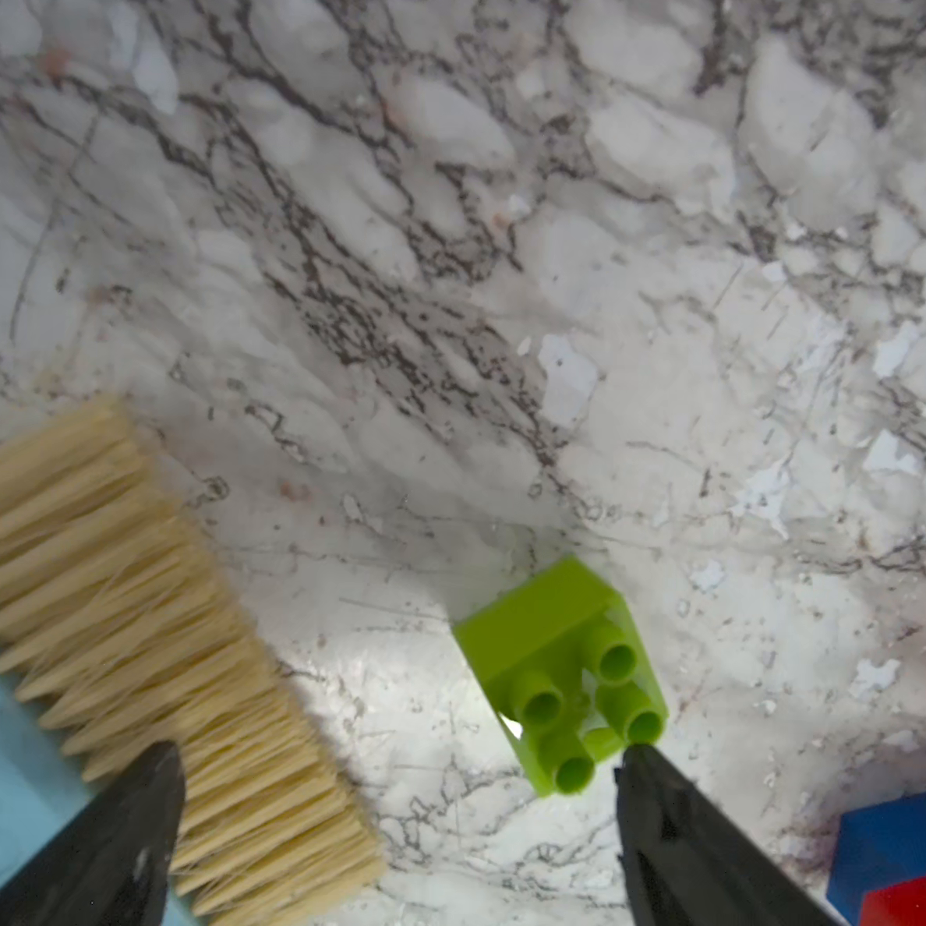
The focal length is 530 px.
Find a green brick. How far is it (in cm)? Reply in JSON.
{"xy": [553, 648], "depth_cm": 9.8}
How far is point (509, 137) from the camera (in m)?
0.095
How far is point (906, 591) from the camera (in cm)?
13.8
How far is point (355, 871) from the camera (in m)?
0.115
